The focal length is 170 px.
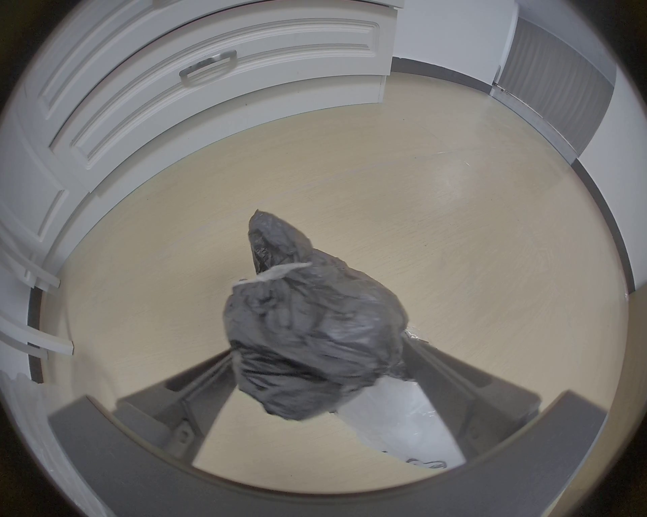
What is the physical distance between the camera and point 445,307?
156 millimetres

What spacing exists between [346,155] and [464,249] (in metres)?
0.222

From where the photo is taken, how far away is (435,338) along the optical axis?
143 mm

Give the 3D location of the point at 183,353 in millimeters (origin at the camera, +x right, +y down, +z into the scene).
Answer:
(-149, 100, 141)

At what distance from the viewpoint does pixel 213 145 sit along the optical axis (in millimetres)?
304

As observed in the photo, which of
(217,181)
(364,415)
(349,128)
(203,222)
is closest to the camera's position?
(364,415)

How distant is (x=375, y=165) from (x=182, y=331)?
1.114 feet

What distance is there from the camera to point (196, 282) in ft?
0.572

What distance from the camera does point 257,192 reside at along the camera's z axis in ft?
0.748

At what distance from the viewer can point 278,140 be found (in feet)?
0.937

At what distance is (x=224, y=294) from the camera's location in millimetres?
171

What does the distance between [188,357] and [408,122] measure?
22.89 inches

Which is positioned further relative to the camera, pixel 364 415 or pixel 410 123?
pixel 410 123

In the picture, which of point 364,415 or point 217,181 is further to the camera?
point 217,181

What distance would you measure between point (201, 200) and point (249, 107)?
23.4cm

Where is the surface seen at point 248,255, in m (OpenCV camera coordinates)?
(-0.084, -0.004, 0.187)

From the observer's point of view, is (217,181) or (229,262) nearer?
(229,262)

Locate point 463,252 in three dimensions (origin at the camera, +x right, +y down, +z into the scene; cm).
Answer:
(17.5, -0.8, 18.1)

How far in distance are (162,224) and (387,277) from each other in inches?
13.10

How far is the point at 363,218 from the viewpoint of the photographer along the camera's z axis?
0.203 m

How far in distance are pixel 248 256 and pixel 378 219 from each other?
0.157 metres

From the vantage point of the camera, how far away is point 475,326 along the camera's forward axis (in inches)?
5.67

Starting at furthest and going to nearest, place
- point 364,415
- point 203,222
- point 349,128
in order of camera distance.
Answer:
point 349,128
point 203,222
point 364,415
